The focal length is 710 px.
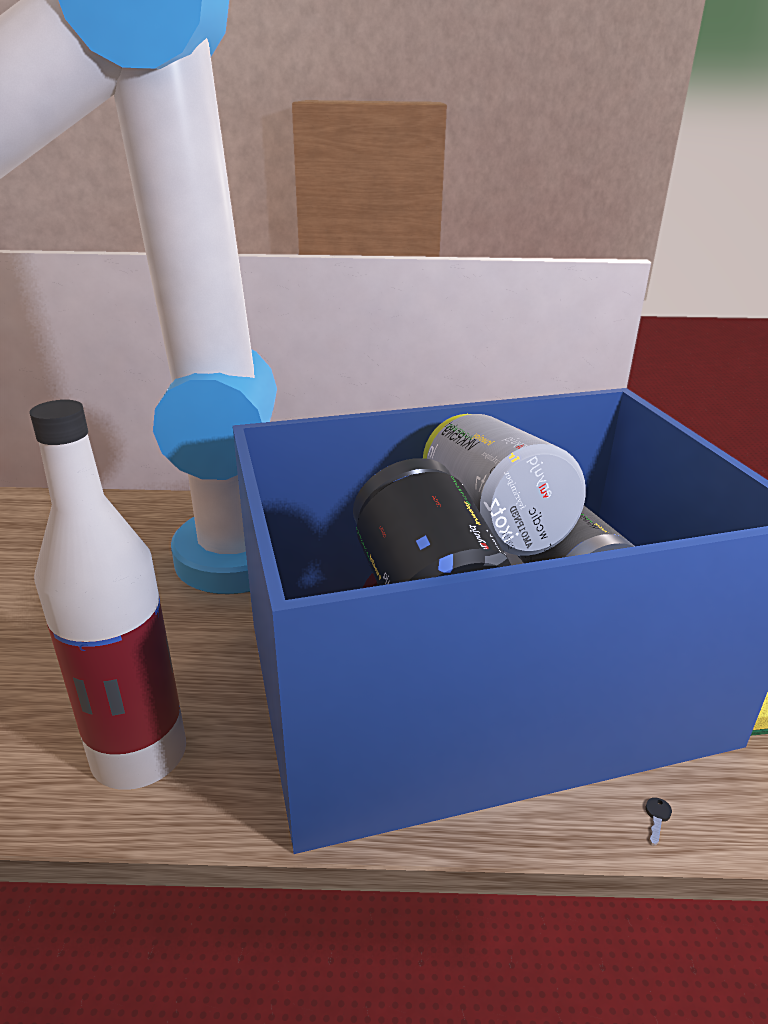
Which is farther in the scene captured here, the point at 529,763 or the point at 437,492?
the point at 529,763

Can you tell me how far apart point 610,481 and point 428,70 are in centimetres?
361.2

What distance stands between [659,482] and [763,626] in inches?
6.84

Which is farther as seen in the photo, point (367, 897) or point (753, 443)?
point (753, 443)

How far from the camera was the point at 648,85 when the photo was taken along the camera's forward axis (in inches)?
178.92

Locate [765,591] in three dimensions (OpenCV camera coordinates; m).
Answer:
(0.267, 0.056, 0.499)

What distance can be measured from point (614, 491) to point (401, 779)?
1.247 ft

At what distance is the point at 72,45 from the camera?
52.0 cm

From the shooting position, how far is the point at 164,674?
531 millimetres

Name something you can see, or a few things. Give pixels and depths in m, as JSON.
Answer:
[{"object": "key", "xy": [657, 816], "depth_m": 0.534}, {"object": "jar", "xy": [512, 480], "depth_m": 0.495}]

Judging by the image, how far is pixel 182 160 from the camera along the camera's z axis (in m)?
0.576

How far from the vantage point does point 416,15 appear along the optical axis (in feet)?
11.277

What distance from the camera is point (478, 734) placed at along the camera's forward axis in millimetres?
495

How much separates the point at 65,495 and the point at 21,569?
0.420 meters

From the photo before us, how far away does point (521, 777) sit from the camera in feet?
1.751

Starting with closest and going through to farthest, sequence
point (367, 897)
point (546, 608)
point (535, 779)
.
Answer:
1. point (546, 608)
2. point (535, 779)
3. point (367, 897)

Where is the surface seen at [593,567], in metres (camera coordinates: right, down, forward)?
(0.130, 0.035, 0.443)

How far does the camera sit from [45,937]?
1.351m
